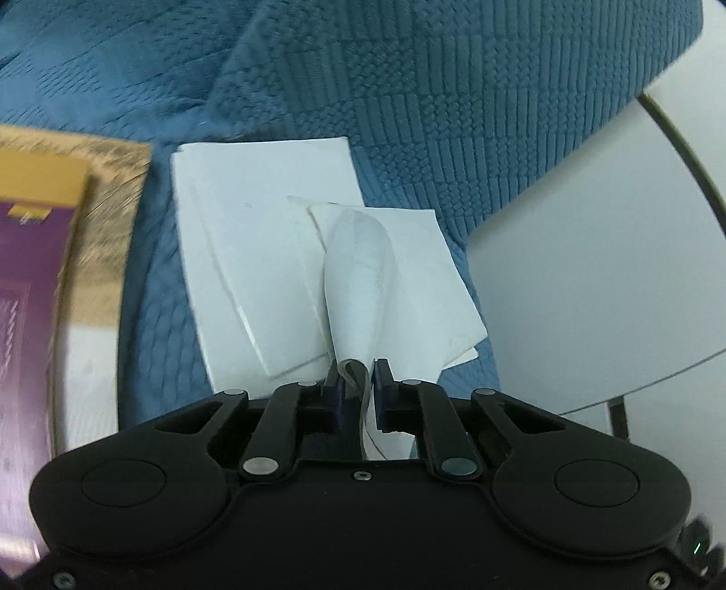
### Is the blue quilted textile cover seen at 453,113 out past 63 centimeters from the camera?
No.

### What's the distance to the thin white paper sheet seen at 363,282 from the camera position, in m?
About 0.20 meters.

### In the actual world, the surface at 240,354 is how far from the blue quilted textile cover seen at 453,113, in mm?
About 266 millimeters.

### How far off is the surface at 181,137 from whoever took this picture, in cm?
About 21 centimeters.

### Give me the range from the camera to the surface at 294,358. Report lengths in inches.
About 8 inches.

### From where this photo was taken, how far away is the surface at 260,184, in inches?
About 10 inches.

